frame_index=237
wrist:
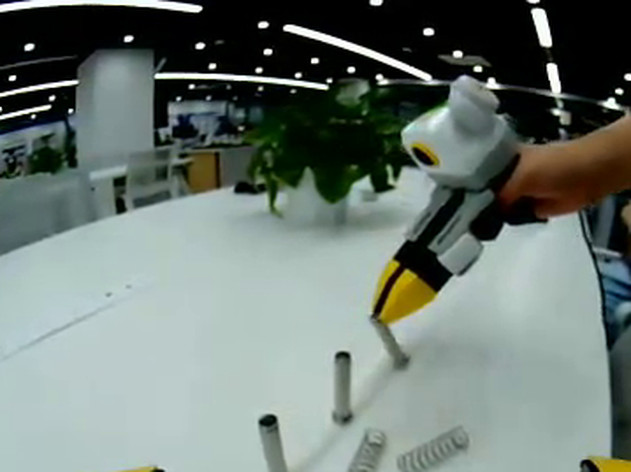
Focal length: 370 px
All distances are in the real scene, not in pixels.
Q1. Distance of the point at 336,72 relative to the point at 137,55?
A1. 130.1 inches

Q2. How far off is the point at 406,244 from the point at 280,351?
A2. 6.2 inches

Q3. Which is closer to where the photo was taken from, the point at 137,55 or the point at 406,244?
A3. the point at 406,244

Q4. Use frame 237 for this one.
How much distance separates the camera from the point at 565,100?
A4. 185.2 inches

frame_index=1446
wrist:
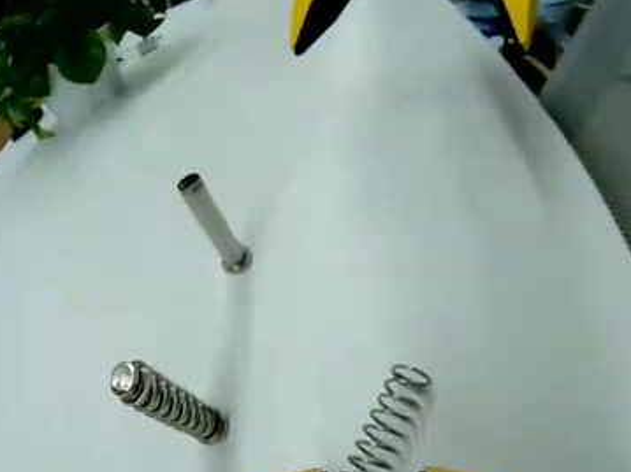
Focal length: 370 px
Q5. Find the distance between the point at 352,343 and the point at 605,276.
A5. 4.9 inches

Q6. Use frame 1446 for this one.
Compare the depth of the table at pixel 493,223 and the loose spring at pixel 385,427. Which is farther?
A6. the table

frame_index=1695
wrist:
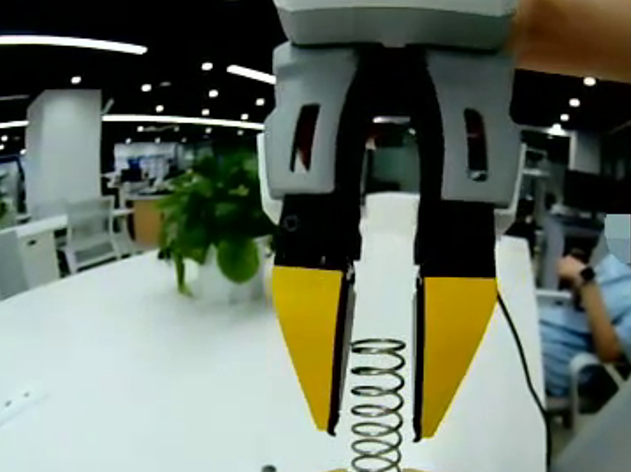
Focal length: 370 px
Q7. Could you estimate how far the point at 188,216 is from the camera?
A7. 25.6 inches

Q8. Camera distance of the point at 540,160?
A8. 182.9 inches

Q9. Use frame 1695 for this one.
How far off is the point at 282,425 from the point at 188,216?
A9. 16.7 inches

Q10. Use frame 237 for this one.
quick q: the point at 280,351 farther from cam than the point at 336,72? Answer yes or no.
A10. no

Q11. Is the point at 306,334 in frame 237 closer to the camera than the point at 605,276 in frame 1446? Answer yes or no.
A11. no

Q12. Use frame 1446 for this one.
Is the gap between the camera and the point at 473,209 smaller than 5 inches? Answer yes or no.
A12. no

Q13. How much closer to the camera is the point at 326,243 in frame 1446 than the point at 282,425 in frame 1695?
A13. 6.3 inches

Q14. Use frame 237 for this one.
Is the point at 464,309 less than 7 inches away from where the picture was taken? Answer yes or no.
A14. no

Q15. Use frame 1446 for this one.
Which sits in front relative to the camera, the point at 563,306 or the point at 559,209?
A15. the point at 563,306

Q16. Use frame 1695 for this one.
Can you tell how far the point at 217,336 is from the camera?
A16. 22.5 inches

